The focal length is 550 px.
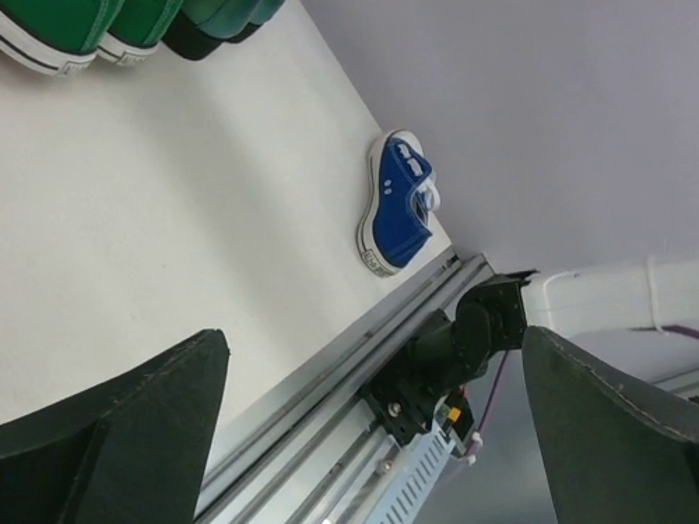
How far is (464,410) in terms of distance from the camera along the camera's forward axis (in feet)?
1.98

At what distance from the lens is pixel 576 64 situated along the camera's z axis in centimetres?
68.6

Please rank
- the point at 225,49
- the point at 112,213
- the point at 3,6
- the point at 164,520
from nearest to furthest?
1. the point at 164,520
2. the point at 3,6
3. the point at 112,213
4. the point at 225,49

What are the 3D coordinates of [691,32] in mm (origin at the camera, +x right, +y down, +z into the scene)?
(399, -268, 622)

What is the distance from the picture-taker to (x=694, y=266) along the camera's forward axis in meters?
0.40

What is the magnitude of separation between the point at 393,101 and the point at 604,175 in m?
0.31

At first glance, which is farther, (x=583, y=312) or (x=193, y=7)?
(x=193, y=7)

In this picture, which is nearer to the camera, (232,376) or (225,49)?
(232,376)

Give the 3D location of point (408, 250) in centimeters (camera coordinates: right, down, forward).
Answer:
(6.4, -1.2, 58.9)

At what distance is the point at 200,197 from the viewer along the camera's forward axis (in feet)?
1.55

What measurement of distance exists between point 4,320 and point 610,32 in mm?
695

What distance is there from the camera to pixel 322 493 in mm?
421

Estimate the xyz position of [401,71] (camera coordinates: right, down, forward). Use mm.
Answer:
(76, -274, 789)

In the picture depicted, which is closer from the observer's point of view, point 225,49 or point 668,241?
point 225,49

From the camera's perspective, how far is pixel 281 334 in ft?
1.53

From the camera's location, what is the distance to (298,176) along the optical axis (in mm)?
590

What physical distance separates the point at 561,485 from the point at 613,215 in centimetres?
69.6

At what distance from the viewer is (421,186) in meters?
0.63

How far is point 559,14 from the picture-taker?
67.6 cm

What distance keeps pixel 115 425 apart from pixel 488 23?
0.75 meters

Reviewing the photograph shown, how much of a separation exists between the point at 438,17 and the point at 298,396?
0.56 meters

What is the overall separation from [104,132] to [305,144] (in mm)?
247

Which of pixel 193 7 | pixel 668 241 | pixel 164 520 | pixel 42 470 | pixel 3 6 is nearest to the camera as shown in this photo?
pixel 42 470
